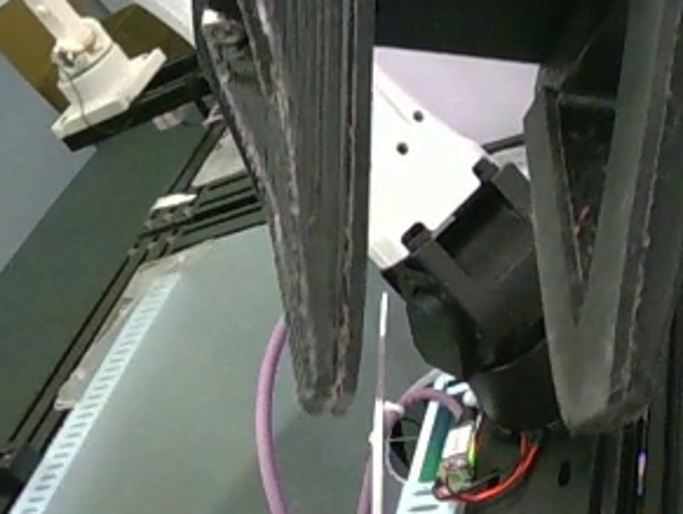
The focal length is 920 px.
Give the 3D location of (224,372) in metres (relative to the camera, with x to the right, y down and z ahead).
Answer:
(-0.093, 0.092, 0.728)

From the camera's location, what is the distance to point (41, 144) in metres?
3.752

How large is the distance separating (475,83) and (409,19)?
61.6 cm

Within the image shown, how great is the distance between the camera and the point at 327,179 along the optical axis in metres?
0.102

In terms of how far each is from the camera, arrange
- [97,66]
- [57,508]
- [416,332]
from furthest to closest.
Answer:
[97,66]
[57,508]
[416,332]

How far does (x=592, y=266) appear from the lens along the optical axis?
0.116 metres

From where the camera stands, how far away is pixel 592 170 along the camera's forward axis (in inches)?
5.28

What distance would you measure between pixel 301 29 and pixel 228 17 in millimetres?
50

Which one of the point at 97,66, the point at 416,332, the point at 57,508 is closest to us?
the point at 416,332

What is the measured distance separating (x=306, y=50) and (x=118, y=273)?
3.052 ft

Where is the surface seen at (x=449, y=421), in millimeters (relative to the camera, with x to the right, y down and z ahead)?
(66, 101, 553)

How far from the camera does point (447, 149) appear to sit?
0.422 meters

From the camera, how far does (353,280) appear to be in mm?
103

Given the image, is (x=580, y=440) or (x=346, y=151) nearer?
(x=346, y=151)

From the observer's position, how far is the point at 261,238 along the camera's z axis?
872mm

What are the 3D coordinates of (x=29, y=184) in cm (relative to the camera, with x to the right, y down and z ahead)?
(-124.0, -28.4, 369.8)

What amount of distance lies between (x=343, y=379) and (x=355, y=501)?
455mm

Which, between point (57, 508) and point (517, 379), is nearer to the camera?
point (517, 379)

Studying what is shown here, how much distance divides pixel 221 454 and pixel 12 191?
325.7 cm

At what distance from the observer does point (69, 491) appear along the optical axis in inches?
28.09

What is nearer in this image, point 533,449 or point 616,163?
point 616,163

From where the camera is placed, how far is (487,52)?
164 mm

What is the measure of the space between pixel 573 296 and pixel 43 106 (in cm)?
392.4
